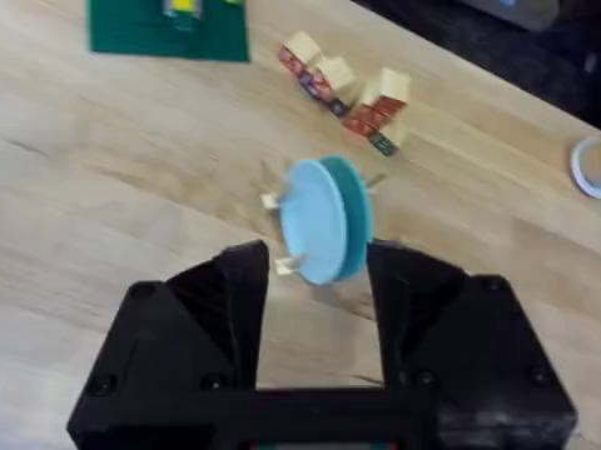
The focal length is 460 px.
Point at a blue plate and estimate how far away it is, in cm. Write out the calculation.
Position in the image: (311, 208)
Endpoints: (304, 160), (322, 282)
Apparent span = sqrt((322 - 304)^2 + (282 - 160)^2) = 123 px
Real span: about 11.1 cm
Depth = focal length * real span / apparent span = 460 * 11.1 / 123 = 41.5 cm
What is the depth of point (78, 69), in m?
0.445
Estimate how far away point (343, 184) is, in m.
0.400
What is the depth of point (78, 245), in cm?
41.5
